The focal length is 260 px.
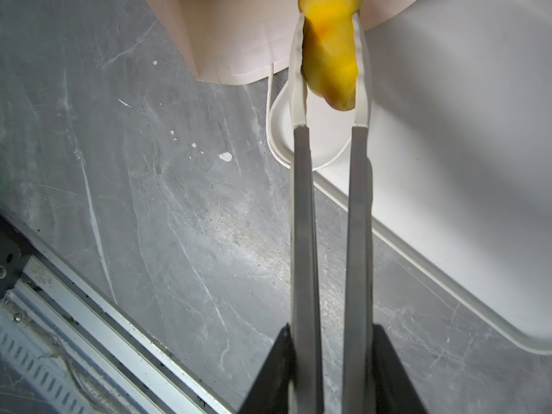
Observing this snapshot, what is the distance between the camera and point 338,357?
23.7 cm

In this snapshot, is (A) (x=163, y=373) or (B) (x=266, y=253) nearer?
(B) (x=266, y=253)

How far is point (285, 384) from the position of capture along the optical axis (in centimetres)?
7.9

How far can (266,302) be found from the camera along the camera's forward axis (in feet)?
0.853

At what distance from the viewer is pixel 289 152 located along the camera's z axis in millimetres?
241

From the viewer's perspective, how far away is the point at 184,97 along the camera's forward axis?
279 millimetres

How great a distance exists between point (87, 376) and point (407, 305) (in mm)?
339

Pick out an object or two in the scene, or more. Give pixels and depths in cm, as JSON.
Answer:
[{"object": "tray", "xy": [502, 169], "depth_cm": 17.7}, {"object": "yellow croissant", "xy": [329, 49], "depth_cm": 13.9}]

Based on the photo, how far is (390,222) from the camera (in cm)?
21.2

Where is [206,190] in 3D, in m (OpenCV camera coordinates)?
(-0.065, -0.016, 0.276)

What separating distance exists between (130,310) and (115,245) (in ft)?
0.216

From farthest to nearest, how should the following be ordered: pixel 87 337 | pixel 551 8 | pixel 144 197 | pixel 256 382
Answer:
pixel 87 337
pixel 144 197
pixel 551 8
pixel 256 382

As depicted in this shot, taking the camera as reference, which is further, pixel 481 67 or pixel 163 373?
pixel 163 373

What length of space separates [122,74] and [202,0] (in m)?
0.114

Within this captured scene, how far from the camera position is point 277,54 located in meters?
0.239

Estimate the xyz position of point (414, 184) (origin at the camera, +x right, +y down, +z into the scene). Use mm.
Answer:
(119, -18, 202)

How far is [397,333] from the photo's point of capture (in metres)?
0.218

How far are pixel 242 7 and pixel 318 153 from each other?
15.4 centimetres
